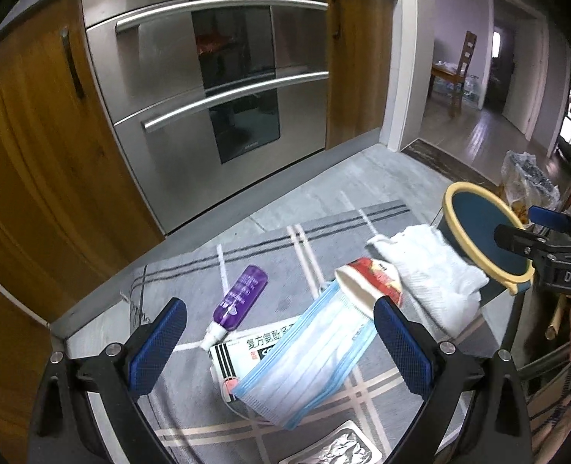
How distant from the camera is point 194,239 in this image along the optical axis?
0.63 meters

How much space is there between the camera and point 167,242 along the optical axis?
56.8 centimetres

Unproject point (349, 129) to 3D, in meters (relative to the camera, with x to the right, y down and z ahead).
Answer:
(0.253, -0.398, 0.827)

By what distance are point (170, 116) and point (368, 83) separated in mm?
752

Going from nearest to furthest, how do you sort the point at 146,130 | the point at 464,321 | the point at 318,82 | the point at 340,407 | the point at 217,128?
1. the point at 340,407
2. the point at 464,321
3. the point at 146,130
4. the point at 217,128
5. the point at 318,82

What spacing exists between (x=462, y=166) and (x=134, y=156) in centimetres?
138.4

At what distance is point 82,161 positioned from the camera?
0.30 meters

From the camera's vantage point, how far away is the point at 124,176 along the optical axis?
1.263 ft

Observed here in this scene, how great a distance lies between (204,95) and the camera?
0.41 meters

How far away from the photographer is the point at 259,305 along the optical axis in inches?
11.75

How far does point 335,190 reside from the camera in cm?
80.9

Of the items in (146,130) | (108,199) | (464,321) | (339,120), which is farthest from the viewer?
(339,120)

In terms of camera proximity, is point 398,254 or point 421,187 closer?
point 398,254

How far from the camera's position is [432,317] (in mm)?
262

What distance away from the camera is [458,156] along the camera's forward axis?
3.332ft

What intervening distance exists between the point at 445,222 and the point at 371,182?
517mm

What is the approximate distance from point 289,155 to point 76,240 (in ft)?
2.08

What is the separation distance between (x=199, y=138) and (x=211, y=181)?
0.12 meters

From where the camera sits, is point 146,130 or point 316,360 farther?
point 146,130

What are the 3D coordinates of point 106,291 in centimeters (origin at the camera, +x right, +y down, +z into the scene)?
(-48.1, 15.8, 48.1)

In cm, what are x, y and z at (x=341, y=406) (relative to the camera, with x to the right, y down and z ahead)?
(6.6, 19.8, 20.6)

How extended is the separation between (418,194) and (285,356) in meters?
0.81

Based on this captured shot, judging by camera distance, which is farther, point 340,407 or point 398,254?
point 398,254
